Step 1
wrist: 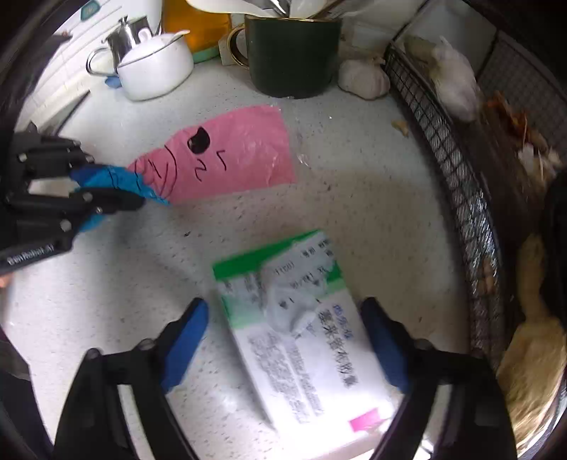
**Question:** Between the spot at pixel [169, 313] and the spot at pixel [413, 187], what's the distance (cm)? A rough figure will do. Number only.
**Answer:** 18

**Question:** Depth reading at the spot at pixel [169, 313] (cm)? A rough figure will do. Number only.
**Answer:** 11

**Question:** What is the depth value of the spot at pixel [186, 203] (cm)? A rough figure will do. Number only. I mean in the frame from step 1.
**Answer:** 13

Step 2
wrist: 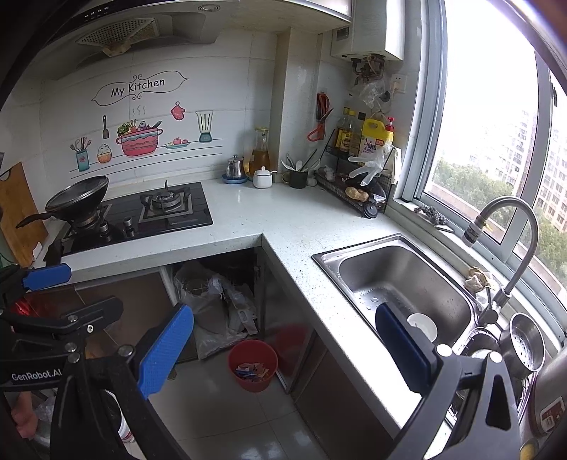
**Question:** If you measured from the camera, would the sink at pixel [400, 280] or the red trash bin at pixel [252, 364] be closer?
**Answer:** sink

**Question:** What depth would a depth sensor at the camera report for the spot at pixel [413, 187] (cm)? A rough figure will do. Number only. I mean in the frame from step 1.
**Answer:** 13

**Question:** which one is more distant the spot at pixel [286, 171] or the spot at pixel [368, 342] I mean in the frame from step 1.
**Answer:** spot at pixel [286, 171]

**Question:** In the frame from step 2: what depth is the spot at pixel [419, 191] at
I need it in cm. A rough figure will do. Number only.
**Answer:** 70

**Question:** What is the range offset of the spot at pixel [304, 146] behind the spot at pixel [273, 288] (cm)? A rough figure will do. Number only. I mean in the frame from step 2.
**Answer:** 27

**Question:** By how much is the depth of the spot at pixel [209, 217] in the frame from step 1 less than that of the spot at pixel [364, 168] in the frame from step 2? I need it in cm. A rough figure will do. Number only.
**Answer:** 57

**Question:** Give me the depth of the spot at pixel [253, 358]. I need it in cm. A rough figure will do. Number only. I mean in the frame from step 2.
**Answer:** 91

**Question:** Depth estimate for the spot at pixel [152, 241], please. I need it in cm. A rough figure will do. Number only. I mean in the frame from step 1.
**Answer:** 12

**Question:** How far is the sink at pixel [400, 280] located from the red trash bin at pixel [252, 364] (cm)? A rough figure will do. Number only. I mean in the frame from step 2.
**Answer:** 77

